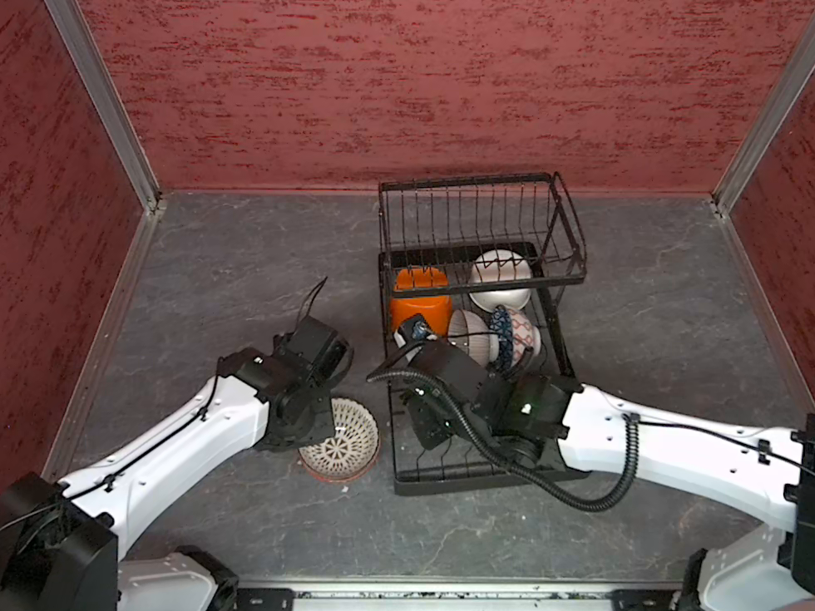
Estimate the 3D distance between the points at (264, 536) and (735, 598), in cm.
57.0
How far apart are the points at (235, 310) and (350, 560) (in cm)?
46.5
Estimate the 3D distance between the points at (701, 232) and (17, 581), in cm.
117.3
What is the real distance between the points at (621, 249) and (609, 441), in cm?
70.6
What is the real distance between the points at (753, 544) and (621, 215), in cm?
75.3
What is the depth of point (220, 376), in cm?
58.2
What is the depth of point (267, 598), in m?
0.765
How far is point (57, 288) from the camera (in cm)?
95.4
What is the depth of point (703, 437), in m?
0.476
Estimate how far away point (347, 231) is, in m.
1.180
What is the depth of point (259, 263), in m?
1.125
